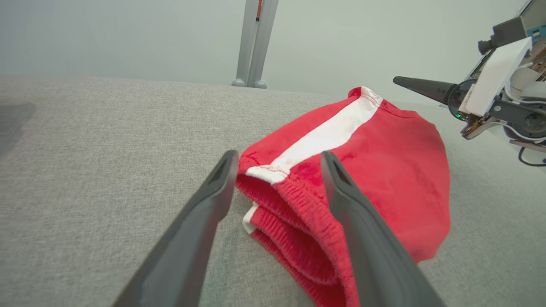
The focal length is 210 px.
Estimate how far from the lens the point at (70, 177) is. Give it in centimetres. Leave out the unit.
15.0

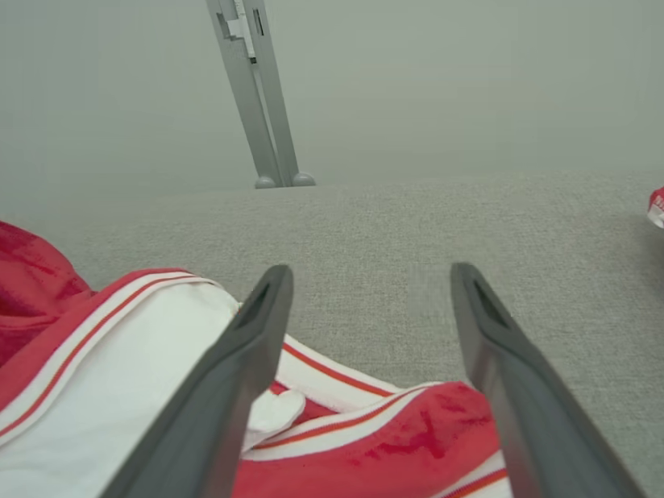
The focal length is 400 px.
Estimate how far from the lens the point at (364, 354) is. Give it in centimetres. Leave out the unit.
21.9

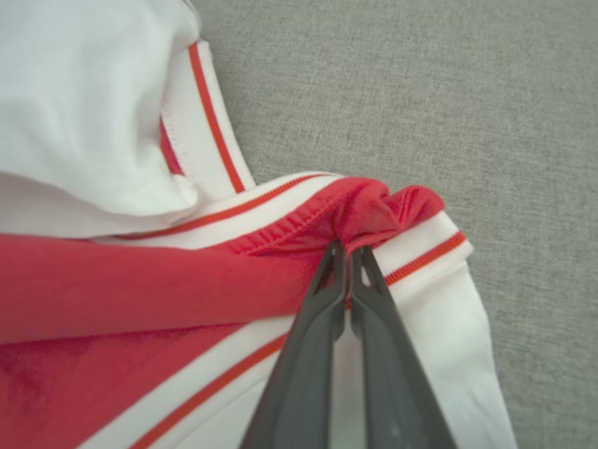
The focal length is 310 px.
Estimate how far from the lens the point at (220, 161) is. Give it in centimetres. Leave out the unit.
11.8

